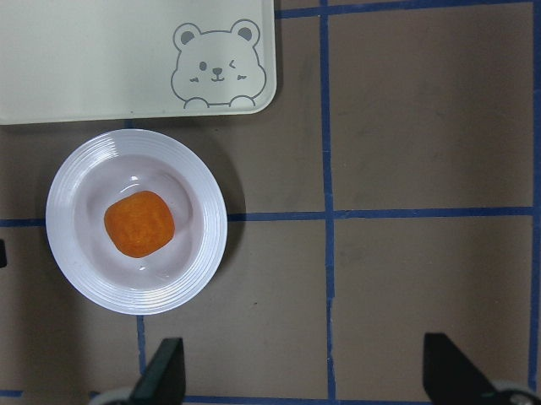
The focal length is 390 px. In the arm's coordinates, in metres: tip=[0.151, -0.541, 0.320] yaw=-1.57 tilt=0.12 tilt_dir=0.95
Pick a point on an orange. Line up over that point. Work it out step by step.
Orange: at (139, 225)
Spot straight below the gripper: (309, 244)
Offset right in the picture ≈ -0.181 m
Offset up in the picture ≈ 0.030 m
Picture right, in the arm's axes = (cos(yaw), sin(yaw)) = (cos(-1.57), sin(-1.57)) = (0.001, -1.000)
Picture up, in the arm's axes = (-sin(yaw), cos(yaw)) = (1.000, 0.001)
Move = offset right * picture right + offset up * picture up = -0.181 * (0.001, -1.000) + 0.030 * (1.000, 0.001) = (0.030, 0.181) m
New position = tip + move = (0.151, -0.541) + (0.030, 0.181) = (0.181, -0.360) m
Distance to move = sqrt(0.030^2 + 0.181^2) = 0.183 m
Already lined up (within 0.02 m)? 0.183 >= 0.02, so no
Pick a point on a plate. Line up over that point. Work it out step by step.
Plate: at (124, 162)
Spot straight below the gripper: (309, 244)
Offset right in the picture ≈ -0.218 m
Offset up in the picture ≈ 0.103 m
Picture right, in the arm's axes = (cos(yaw), sin(yaw)) = (cos(-1.57), sin(-1.57)) = (0.001, -1.000)
Picture up, in the arm's axes = (-sin(yaw), cos(yaw)) = (1.000, 0.001)
Move = offset right * picture right + offset up * picture up = -0.218 * (0.001, -1.000) + 0.103 * (1.000, 0.001) = (0.103, 0.218) m
New position = tip + move = (0.151, -0.541) + (0.103, 0.218) = (0.254, -0.323) m
Distance to move = sqrt(0.103^2 + 0.218^2) = 0.241 m
Already lined up (within 0.02 m)? 0.241 >= 0.02, so no
